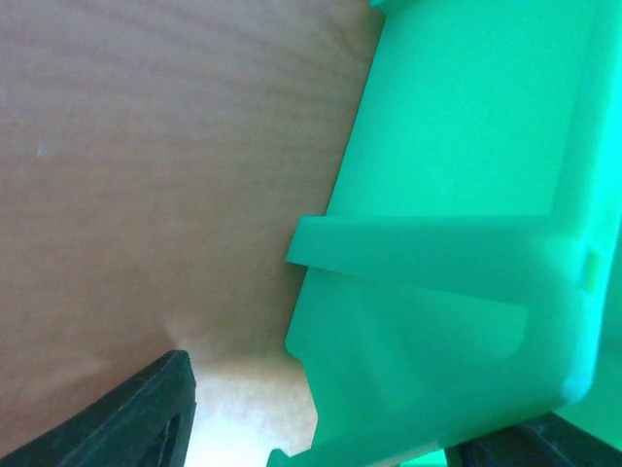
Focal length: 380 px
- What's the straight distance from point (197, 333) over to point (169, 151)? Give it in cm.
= 4.7
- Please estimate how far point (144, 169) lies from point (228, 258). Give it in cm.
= 3.1
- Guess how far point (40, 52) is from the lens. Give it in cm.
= 7.8
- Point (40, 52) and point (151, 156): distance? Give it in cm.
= 2.9
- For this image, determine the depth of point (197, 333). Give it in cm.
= 9.9
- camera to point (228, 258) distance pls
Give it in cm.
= 10.3
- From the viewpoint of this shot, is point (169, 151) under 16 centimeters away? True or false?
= True.
